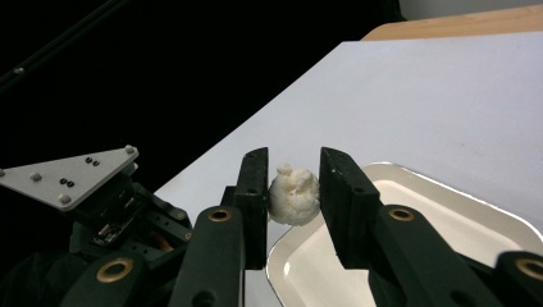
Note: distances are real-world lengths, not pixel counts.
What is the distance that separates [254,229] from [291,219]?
1.6cm

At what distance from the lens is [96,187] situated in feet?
0.609

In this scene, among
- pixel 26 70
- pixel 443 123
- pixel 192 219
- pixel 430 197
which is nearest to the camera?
pixel 430 197

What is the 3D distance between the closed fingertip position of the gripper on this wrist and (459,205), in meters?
0.154

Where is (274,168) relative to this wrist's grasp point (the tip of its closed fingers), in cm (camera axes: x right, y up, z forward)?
(-0.4, -1.4, 26.8)

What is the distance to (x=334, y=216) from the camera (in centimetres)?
8.3

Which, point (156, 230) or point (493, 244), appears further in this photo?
point (156, 230)

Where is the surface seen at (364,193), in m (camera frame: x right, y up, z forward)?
(0.023, -0.010, 0.070)

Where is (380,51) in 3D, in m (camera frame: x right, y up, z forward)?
(0.184, 0.170, 0.464)

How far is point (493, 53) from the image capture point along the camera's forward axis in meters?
0.308

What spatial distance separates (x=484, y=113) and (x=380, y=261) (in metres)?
0.263

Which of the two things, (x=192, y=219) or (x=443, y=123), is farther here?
(x=192, y=219)

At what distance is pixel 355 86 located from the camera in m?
0.425

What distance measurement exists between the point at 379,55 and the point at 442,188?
318mm

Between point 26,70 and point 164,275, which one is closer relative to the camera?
point 164,275

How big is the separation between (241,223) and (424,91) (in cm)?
33.2

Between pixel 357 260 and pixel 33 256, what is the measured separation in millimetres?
437

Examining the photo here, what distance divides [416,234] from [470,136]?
238 millimetres

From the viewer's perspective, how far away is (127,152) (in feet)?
0.666

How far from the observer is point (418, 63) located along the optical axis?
37.7 centimetres

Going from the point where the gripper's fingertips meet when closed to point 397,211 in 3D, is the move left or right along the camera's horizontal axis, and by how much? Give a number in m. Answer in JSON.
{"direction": "right", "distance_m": 0.023}

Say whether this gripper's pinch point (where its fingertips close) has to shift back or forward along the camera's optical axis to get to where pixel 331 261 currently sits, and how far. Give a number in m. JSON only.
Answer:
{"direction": "forward", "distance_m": 0.117}

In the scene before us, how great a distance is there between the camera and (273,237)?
0.944 feet

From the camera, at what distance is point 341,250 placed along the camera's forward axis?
79 mm

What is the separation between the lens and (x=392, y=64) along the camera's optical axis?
0.412 m

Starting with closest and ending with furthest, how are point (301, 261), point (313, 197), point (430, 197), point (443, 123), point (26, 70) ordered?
point (313, 197) → point (430, 197) → point (301, 261) → point (443, 123) → point (26, 70)

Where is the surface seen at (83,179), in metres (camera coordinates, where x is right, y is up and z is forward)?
(-0.125, -0.018, 0.185)
